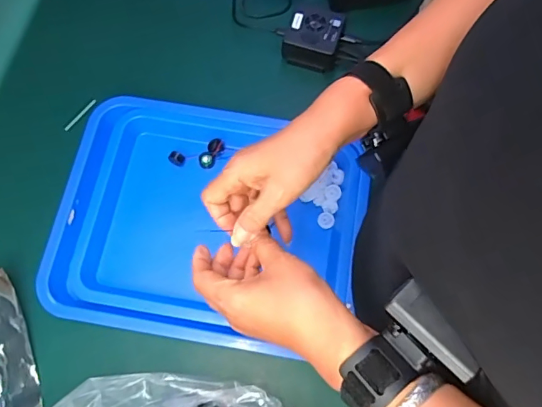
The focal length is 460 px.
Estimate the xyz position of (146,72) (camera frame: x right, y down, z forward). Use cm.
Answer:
(-19.1, -20.1, 70.9)

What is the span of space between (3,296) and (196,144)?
30.4 cm

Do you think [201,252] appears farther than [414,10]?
No

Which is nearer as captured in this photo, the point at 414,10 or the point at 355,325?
the point at 355,325

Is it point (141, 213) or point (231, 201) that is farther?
point (141, 213)

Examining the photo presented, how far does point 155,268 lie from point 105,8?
428mm

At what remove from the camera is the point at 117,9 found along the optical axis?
0.73 m

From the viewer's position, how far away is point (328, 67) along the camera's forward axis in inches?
27.41

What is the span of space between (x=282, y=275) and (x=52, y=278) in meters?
0.36

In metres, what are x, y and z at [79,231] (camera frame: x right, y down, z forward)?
(-0.244, 0.036, 0.587)

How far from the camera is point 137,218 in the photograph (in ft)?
2.01

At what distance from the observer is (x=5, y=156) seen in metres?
0.70

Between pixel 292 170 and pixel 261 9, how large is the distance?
0.46 m

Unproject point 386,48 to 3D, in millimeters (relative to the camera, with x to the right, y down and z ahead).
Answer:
(98, -132, 392)

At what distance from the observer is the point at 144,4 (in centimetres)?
73.3

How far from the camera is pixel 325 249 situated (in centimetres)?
59.7

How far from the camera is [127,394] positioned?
1.680ft

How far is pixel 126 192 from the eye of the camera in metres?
0.62

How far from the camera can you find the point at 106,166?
0.62 meters

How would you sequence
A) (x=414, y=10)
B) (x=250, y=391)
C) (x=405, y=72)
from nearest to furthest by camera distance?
1. (x=405, y=72)
2. (x=250, y=391)
3. (x=414, y=10)

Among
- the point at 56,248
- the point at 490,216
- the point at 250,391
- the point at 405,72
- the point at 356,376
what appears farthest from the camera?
the point at 56,248

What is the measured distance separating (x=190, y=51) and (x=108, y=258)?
345 millimetres
